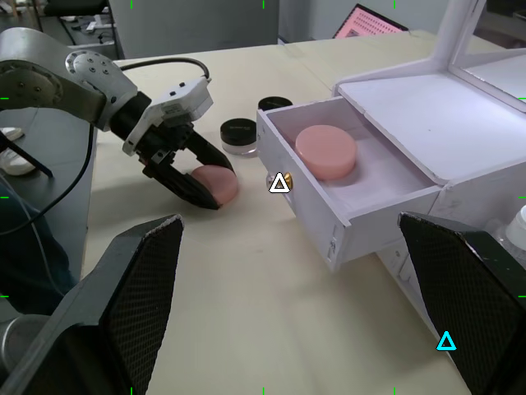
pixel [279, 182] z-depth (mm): 246
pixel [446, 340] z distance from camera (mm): 79
